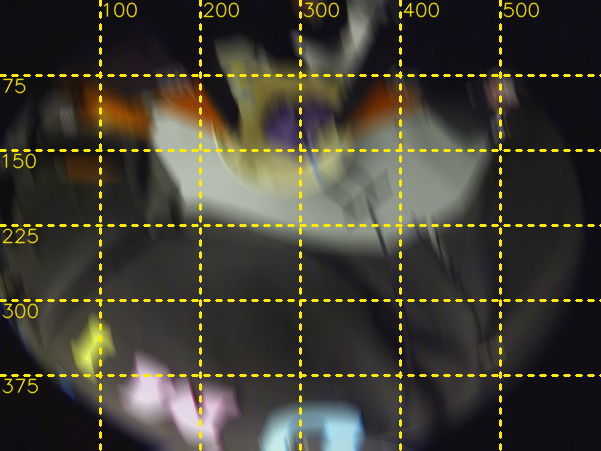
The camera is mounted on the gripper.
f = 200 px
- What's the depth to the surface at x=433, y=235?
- 107.0 cm.
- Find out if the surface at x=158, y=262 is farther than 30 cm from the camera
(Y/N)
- Y.
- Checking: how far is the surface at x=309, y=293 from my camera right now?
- 69.9 cm.
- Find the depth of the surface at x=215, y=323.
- 50.9 cm.
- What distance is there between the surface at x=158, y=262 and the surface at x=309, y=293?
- 60.2 cm.
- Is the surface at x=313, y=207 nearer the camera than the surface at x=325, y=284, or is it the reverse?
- The surface at x=325, y=284.
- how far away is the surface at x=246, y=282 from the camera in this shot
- 67.3 cm.
